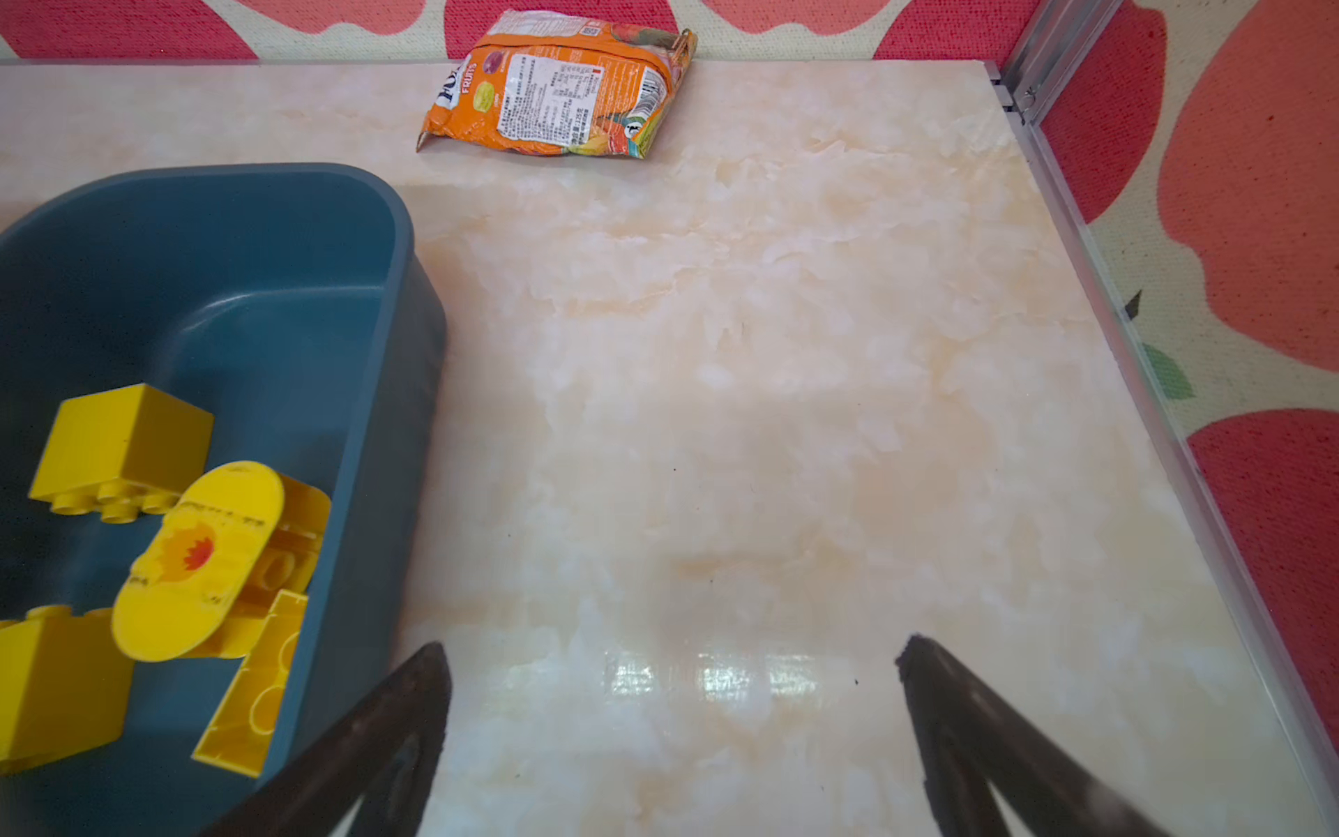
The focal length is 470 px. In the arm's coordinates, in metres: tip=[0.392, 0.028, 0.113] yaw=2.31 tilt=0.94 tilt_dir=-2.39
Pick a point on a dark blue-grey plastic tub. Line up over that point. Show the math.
Dark blue-grey plastic tub: at (234, 286)
Going straight down, the gripper lands at: (673, 662)
Error right in the picture: about -0.223 m
Error up in the picture: about 0.160 m
Picture right, in the arm's axes = (cos(yaw), sin(yaw)) = (cos(2.31), sin(2.31)) = (-0.674, 0.739)
Picture up, in the arm's axes = (-sin(yaw), cos(yaw)) = (-0.739, -0.674)
Move = error right * picture right + error up * picture up = -0.223 * (-0.674, 0.739) + 0.160 * (-0.739, -0.674) = (0.032, -0.273) m
Target = tip + move = (0.392, 0.028) + (0.032, -0.273) = (0.424, -0.245) m
Distance to move = sqrt(0.032^2 + (-0.273)^2) = 0.275 m
Lined up to begin with (within 0.02 m)? 0.275 >= 0.02, so no
